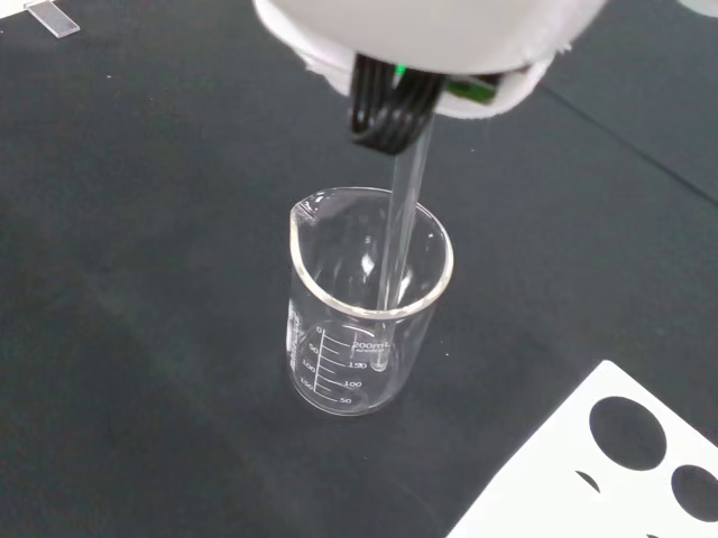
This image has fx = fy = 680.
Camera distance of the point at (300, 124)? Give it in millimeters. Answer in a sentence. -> Relative to the camera, the point at (300, 124) sits at a depth of 466 mm.
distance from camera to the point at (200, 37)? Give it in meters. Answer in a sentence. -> From the viewpoint of this photo, the point at (200, 37) is 0.511 m away.
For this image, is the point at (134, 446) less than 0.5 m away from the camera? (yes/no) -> Yes
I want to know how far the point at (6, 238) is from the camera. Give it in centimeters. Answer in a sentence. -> From the viewpoint of this photo, the point at (6, 238) is 37.8 cm away.
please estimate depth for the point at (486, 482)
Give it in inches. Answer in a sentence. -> The z-distance from the camera to the point at (486, 482) is 12.9 in.
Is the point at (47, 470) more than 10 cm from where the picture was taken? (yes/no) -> Yes
